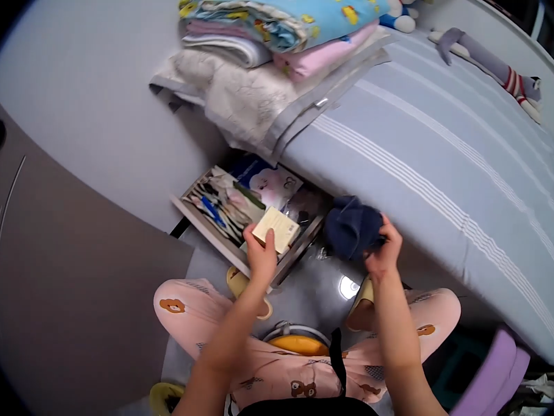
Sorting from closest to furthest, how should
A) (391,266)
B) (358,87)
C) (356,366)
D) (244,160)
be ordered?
(391,266)
(356,366)
(358,87)
(244,160)

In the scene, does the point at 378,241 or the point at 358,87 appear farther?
the point at 358,87

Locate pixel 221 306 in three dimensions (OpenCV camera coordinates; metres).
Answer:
(-0.139, 0.243, 0.477)

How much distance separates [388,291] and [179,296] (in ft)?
1.405

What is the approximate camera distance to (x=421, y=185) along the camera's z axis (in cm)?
40.2

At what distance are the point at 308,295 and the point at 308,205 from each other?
0.393 m

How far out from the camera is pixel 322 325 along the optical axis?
0.730 m

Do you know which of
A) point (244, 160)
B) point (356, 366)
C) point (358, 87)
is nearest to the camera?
point (356, 366)

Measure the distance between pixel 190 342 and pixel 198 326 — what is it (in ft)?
0.165

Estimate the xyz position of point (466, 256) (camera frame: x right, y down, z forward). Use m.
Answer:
(0.418, 0.107, 0.324)

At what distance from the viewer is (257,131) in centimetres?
45.3

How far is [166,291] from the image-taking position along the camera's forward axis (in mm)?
406

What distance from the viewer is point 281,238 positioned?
0.485m

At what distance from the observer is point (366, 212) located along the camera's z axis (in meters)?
0.338

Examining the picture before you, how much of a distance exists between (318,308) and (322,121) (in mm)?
682

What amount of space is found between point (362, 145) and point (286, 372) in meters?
0.564

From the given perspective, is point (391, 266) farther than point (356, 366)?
No

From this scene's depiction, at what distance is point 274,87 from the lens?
15.16 inches

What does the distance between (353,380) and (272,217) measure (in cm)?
43.9

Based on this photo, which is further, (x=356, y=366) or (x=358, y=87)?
(x=358, y=87)

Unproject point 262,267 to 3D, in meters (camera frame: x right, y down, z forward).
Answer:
(-0.031, 0.125, 0.436)

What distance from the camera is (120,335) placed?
571mm

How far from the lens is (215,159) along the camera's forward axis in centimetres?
79.9
